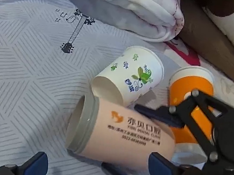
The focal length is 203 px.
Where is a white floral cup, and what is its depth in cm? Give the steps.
Position in the image: (129, 75)
Edge pixels: (113, 61), (142, 95)
Size in pixels = sqrt((142 - 113)**2 + (95 - 61)**2) = 45 px
Physical size ~ 5.5 cm
Distance = focal length * physical size / size in pixels = 203 * 5.5 / 45 = 24.8 cm
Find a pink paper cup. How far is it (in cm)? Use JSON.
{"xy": [120, 127], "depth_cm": 19.1}
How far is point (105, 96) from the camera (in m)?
0.255
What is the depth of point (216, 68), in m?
0.572
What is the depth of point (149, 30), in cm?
38.3
